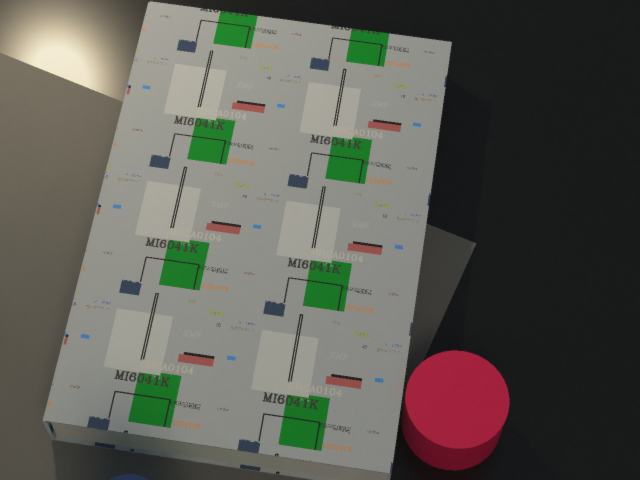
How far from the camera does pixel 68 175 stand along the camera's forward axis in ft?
2.630

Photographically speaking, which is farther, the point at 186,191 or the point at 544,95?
the point at 544,95

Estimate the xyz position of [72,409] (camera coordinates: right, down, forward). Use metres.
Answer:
(-0.119, 0.081, 0.712)

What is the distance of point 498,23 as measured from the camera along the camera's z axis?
33.43 inches

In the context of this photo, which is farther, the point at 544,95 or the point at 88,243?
the point at 544,95

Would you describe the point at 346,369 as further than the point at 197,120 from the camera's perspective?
No

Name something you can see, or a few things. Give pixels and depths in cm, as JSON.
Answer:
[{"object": "cylinder", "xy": [454, 410], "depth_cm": 70.9}]

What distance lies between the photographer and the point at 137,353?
725mm

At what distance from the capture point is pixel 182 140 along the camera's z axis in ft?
2.554

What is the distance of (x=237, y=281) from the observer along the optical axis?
743 millimetres

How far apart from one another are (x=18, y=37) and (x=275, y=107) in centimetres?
16.3

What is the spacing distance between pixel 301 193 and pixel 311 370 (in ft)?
0.321

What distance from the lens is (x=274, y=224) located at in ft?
2.483

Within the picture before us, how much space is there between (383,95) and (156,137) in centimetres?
12.3

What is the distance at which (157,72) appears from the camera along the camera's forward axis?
2.615 ft

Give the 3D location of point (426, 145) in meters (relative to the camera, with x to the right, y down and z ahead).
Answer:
(0.056, -0.050, 0.778)

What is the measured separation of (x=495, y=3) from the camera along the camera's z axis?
855mm

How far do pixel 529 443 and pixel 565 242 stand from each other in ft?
0.376
